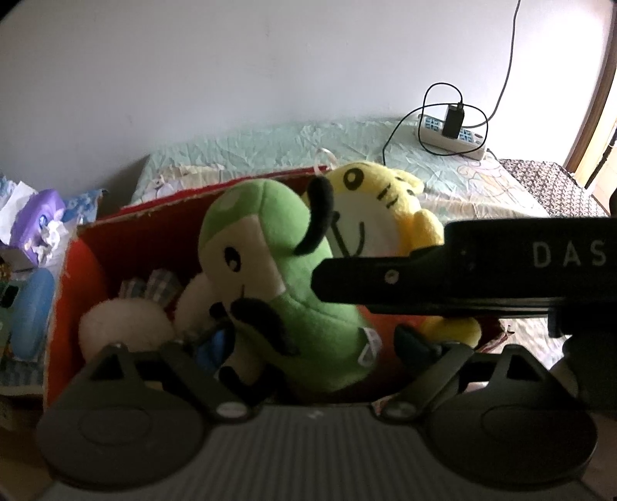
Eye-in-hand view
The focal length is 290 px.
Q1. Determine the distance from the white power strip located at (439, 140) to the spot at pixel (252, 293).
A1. Approx. 22.9 inches

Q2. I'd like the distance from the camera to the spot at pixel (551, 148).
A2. Approx. 35.2 inches

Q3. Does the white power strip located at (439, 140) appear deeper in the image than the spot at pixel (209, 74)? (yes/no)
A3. Yes

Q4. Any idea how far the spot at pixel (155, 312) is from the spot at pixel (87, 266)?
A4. Approx. 3.8 inches

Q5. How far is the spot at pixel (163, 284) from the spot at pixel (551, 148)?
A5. Approx. 57.2 inches

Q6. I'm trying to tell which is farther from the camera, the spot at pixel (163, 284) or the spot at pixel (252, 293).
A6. The spot at pixel (163, 284)

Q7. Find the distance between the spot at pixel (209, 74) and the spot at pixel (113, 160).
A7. Approx. 11.3 inches

